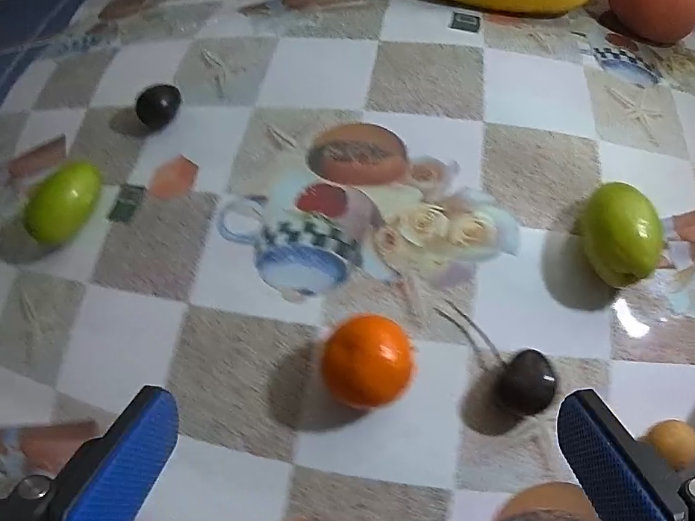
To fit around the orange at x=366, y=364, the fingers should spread 3.4cm.
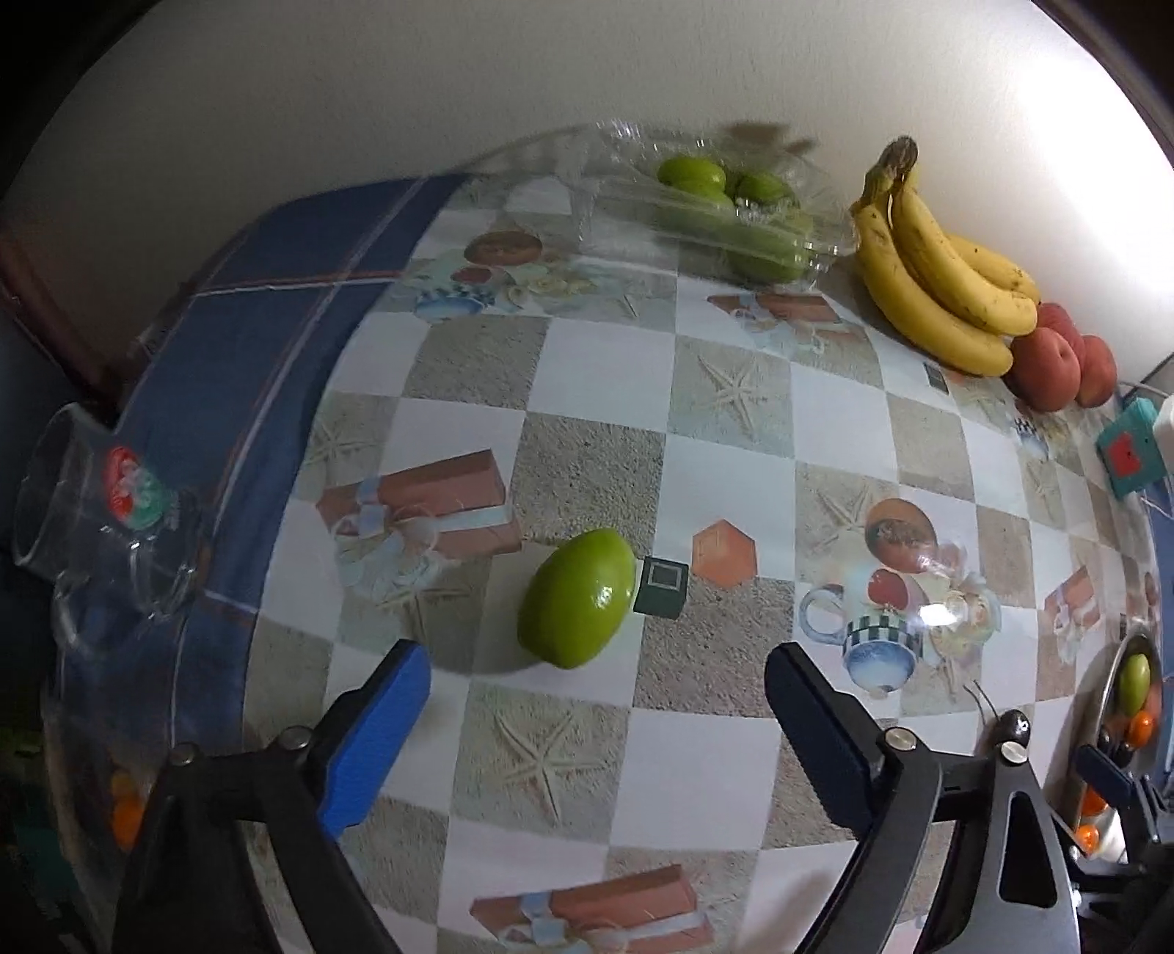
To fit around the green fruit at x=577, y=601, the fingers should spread 3.5cm.
